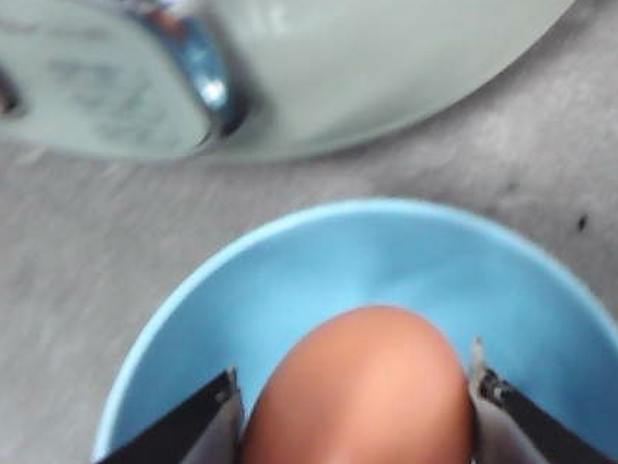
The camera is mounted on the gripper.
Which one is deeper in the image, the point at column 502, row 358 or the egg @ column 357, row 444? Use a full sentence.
Of the egg @ column 357, row 444 and the point at column 502, row 358, the one farther from the camera is the point at column 502, row 358.
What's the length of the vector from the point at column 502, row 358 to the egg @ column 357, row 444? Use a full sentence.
The point at column 502, row 358 and the egg @ column 357, row 444 are 8.5 centimeters apart.
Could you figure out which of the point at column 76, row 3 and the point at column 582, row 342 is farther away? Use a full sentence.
Between the point at column 582, row 342 and the point at column 76, row 3, the one that lies farther from the camera is the point at column 582, row 342.
